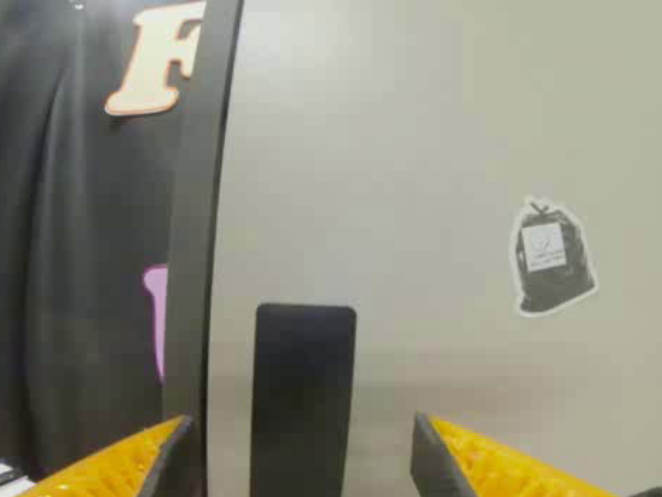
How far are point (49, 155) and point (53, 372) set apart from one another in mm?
438

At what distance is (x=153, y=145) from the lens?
78.8 cm

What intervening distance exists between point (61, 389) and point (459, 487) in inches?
29.12

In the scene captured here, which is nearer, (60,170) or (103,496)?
(103,496)

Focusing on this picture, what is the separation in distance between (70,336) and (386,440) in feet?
2.209

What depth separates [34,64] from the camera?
0.708 meters

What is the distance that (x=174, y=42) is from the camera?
32.55 inches

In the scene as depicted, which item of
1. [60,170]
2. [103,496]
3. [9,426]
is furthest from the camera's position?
[60,170]

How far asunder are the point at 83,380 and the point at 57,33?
79.7cm

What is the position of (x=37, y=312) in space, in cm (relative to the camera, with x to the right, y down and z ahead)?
(-47.8, 12.5, 65.2)

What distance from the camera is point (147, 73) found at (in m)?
0.809

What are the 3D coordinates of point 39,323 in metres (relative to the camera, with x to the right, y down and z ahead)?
(-0.474, 0.146, 0.648)

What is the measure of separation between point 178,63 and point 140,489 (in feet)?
2.978

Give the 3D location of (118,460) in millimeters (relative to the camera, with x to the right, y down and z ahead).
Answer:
(-57, 67, 106)

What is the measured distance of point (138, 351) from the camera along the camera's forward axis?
0.698 meters

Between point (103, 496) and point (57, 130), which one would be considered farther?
point (57, 130)

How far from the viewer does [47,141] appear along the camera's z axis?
0.730 metres

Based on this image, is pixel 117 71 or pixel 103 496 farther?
pixel 117 71

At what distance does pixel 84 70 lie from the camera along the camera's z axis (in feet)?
2.620

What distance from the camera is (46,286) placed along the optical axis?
2.191 feet

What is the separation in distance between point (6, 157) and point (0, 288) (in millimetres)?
259

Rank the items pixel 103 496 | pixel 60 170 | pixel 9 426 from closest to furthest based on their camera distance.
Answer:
pixel 103 496
pixel 9 426
pixel 60 170

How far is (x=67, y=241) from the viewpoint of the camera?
2.310 feet
